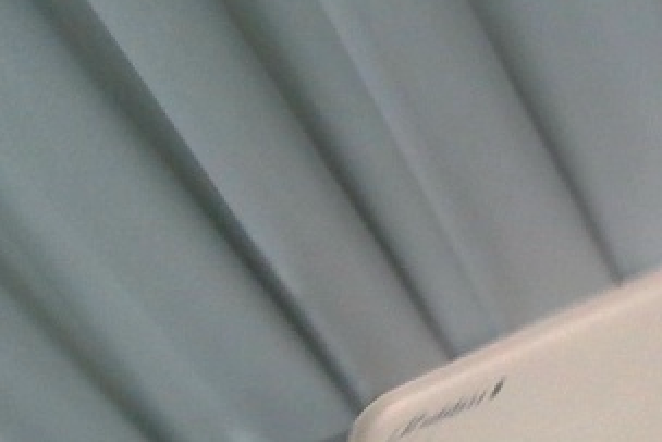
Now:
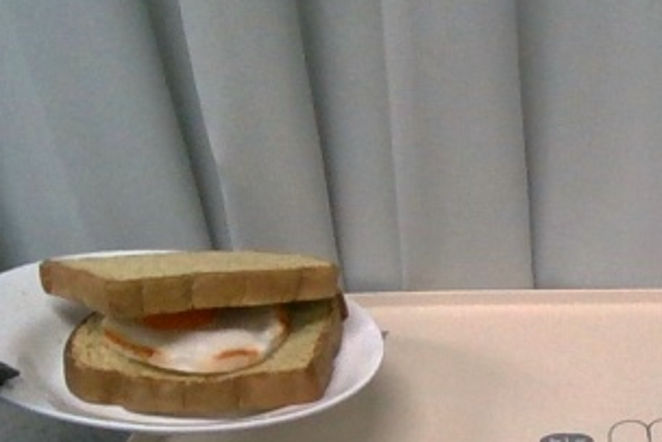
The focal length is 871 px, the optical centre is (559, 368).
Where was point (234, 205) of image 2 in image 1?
[324, 326]
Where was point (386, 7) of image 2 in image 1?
[375, 95]
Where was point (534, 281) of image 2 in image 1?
[616, 279]
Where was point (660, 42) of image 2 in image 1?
[633, 7]
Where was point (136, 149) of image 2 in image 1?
[226, 313]
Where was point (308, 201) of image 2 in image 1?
[385, 294]
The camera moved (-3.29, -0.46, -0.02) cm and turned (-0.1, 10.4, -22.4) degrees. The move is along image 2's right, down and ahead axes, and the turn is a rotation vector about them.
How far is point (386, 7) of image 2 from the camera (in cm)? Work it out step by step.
Same point in image 1: (375, 95)
Lens distortion: small
Corrected for the turn = (375, 95) rotated by (0.1, -10.4, 22.4) degrees = (333, -2)
Shift in x = 333 - 386 = -53 px
Pixels from centre = 333 - 559 = -226 px
Depth = (focal length · move right - pixels from centre · move ahead) / shift = (871 · (-3.29) - (-226) · (-0.02)) / (-53) = (-2865.59 - 4.52) / (-53) = -2870.11 / (-53) = 54.2 cm
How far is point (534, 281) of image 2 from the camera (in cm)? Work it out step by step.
Same point in image 1: (616, 279)
Lens distortion: small
Corrected for the turn = (616, 279) rotated by (0.1, -10.4, 22.4) degrees = (491, 275)
Shift in x = 491 - 534 = -43 px
Pixels from centre = 491 - 559 = -68 px
Depth = (focal length · move right - pixels from centre · move ahead) / shift = (871 · (-3.29) - (-68) · (-0.02)) / (-43) = (-2865.59 - 1.36) / (-43) = -2866.95 / (-43) = 66.7 cm
